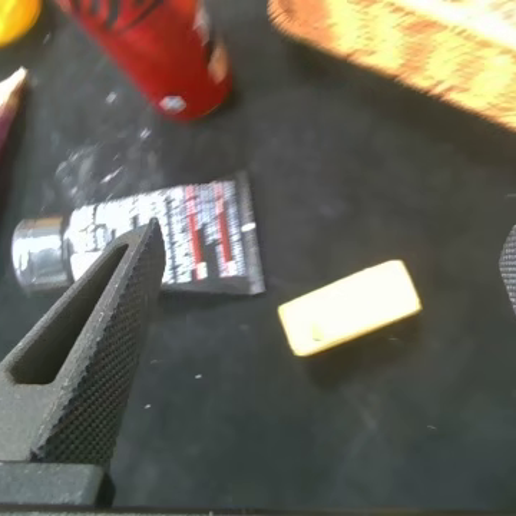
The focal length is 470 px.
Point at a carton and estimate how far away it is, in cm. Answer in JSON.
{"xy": [349, 304], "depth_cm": 22.6}
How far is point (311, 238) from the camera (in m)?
0.271
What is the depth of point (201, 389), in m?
0.264
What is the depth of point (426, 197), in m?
0.266
